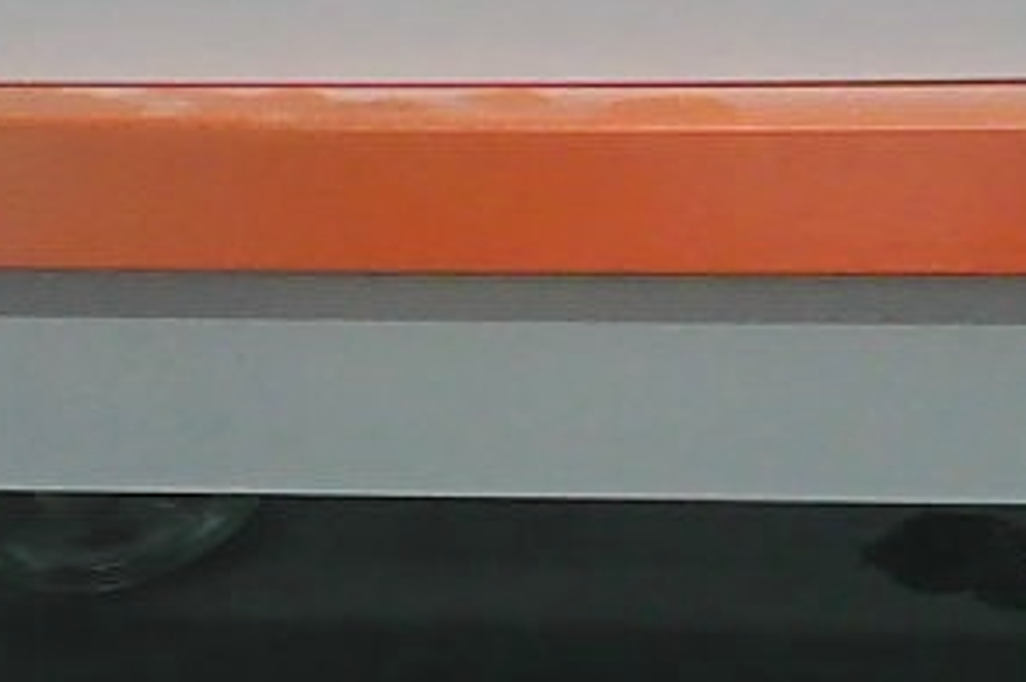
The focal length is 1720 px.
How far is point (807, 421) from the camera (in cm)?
25.2
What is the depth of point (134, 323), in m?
0.250
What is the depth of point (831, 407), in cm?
25.1
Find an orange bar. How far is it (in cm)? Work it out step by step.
Pixel: (1010, 176)
Endpoints: (623, 92), (623, 271)
Apparent span = 271 - 92 = 179 px
Physical span: about 2.5 cm
Distance = focal length * physical span / apparent span = 1720 * 2.5 / 179 = 24.0 cm
